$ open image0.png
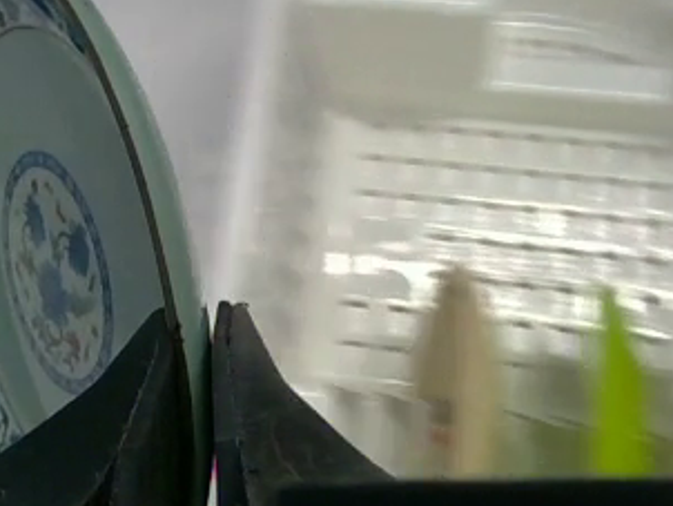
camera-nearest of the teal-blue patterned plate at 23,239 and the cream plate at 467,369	the teal-blue patterned plate
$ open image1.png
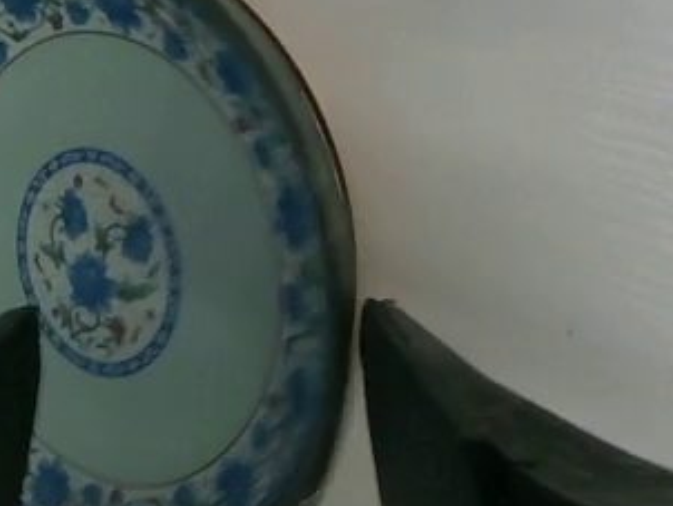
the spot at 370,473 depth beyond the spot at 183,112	0.03m
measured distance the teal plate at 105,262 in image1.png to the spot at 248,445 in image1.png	0.05m
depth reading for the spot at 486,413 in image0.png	0.35m
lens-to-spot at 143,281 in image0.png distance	0.17m
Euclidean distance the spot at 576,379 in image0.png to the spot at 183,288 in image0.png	0.38m
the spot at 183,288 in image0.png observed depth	0.13m
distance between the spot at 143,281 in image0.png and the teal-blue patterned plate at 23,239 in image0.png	0.05m
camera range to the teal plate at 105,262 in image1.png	0.18m
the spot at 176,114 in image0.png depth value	0.53m
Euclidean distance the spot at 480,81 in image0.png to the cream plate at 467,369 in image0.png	0.19m
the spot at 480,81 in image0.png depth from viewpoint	0.48m
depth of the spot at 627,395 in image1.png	0.19m
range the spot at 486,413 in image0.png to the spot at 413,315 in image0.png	0.14m
